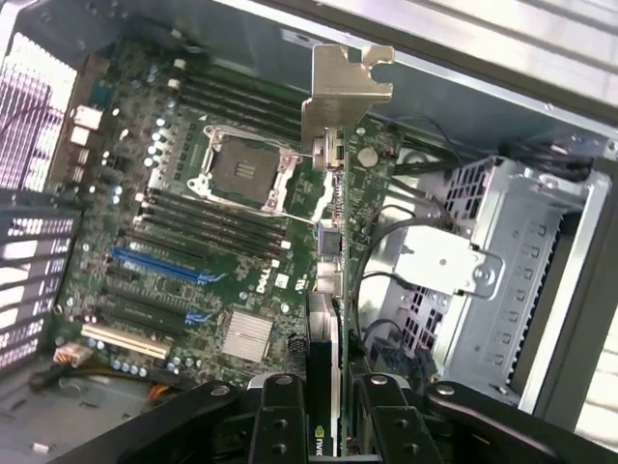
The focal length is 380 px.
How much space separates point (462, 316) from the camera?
0.313m

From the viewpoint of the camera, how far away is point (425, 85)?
0.868 feet

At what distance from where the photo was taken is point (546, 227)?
1.024 feet

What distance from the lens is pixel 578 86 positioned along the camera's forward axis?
0.404 meters

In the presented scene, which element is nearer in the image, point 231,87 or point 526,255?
point 526,255

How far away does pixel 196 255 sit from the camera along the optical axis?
37.6 cm

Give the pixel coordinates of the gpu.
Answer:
(331, 241)

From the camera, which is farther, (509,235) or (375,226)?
(375,226)

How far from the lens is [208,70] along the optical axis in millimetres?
376

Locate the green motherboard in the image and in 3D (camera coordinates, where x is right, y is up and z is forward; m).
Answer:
(193, 222), at (-0.115, 0.014, 0.381)

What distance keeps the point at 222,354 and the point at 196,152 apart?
0.676ft

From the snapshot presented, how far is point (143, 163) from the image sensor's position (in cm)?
37.9

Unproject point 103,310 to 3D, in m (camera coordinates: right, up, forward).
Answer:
(-0.207, -0.075, 0.382)

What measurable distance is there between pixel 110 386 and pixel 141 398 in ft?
0.111

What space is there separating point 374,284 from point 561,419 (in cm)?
19.5

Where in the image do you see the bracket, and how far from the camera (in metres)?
(344,87), 0.117 metres

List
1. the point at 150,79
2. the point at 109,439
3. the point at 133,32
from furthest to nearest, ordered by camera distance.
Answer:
the point at 150,79
the point at 133,32
the point at 109,439

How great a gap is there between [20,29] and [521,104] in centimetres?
33.6

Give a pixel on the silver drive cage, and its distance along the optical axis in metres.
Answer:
[501, 251], 0.312 metres

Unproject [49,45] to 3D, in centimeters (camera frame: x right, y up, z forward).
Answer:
(-20.2, 14.9, 29.4)

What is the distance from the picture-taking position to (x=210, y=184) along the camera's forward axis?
0.380 metres
